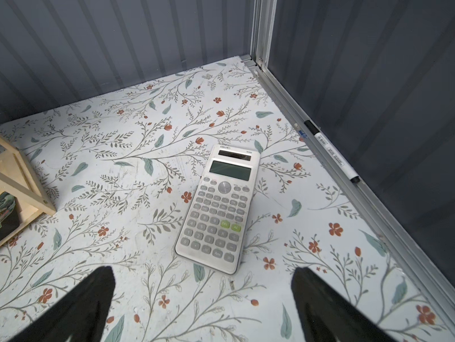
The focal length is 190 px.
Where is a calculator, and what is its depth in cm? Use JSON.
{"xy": [210, 240], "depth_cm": 24.1}
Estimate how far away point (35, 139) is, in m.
0.411
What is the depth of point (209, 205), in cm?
26.8
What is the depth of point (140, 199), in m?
0.301
